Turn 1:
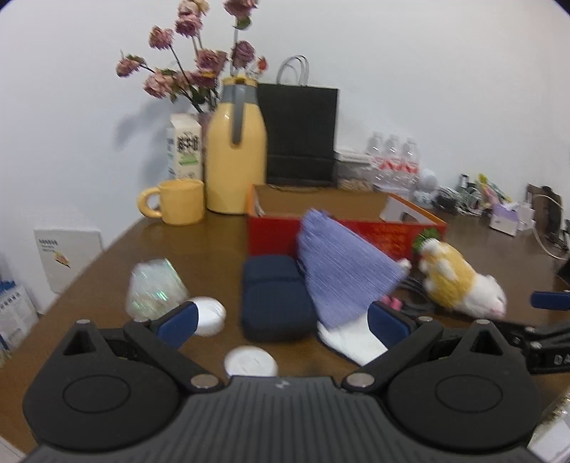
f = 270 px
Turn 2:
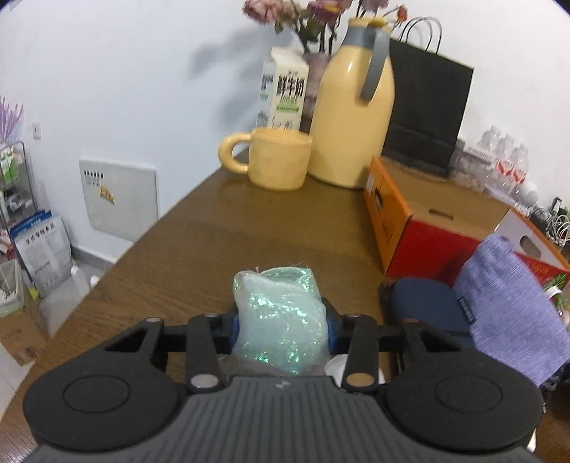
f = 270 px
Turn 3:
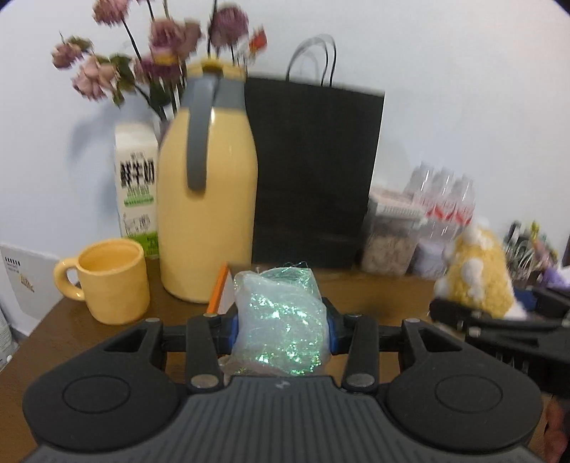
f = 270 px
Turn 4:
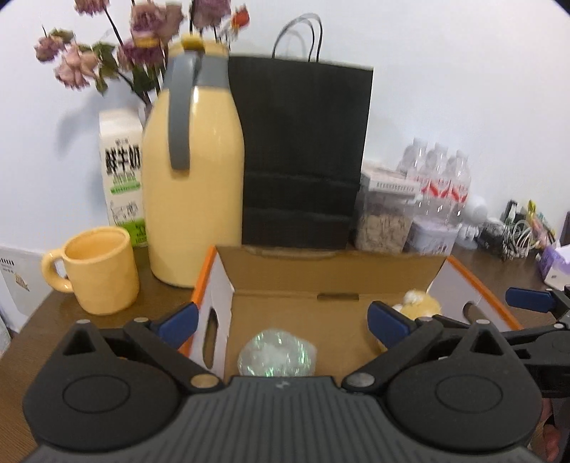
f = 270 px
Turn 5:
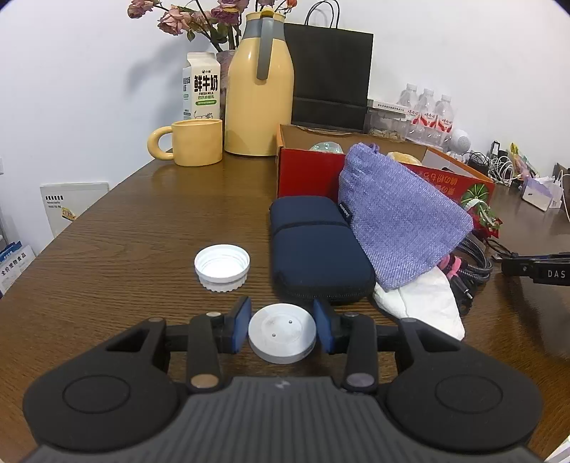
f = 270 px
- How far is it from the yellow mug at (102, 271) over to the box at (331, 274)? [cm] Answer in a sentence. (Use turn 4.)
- Going straight from the yellow mug at (102, 271) to the box at (331, 274) covers 27.7 cm.
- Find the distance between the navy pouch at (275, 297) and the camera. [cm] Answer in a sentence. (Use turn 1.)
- From the lens, the navy pouch at (275, 297) is about 25.9 cm away.
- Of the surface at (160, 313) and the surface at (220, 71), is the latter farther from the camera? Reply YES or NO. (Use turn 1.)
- YES
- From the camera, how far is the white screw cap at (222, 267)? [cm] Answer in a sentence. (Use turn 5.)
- The white screw cap at (222, 267) lies at roughly 18.6 cm from the camera.
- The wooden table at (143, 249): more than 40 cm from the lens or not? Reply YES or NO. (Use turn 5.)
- NO
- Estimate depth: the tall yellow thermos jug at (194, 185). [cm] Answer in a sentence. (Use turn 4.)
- The distance between the lens and the tall yellow thermos jug at (194, 185) is 28.3 cm.
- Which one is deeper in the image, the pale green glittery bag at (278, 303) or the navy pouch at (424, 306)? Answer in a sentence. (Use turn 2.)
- Depth comparison of the navy pouch at (424, 306) and the pale green glittery bag at (278, 303): the farther is the navy pouch.
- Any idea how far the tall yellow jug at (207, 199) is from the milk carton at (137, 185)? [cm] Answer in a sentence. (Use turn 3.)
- Measured in 3D, the distance from the tall yellow jug at (207, 199) to the milk carton at (137, 185) is 17.0 cm.
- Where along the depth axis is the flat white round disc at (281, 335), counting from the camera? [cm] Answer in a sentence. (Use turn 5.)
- The flat white round disc at (281, 335) is at a depth of 14.0 cm.
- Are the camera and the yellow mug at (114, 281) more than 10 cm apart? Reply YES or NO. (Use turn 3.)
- YES
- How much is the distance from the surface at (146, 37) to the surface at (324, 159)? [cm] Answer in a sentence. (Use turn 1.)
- The segment joining the surface at (146, 37) and the surface at (324, 159) has a length of 73.2 cm.
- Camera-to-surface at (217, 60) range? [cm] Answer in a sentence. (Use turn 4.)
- The camera depth at the surface at (217, 60) is 25.7 cm.
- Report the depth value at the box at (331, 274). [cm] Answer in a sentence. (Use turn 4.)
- Measured from the camera, the box at (331, 274) is 33.2 cm away.
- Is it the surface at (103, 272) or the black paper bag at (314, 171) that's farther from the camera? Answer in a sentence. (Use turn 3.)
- Comparing the surface at (103, 272) with the black paper bag at (314, 171), the object at greater depth is the black paper bag at (314, 171).
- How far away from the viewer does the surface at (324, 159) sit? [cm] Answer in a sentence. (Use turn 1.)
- The surface at (324, 159) sits 69.7 cm from the camera.
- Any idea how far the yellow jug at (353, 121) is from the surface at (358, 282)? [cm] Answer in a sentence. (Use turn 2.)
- The yellow jug at (353, 121) and the surface at (358, 282) sit about 27.7 cm from each other.
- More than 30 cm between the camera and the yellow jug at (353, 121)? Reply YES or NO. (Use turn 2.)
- YES
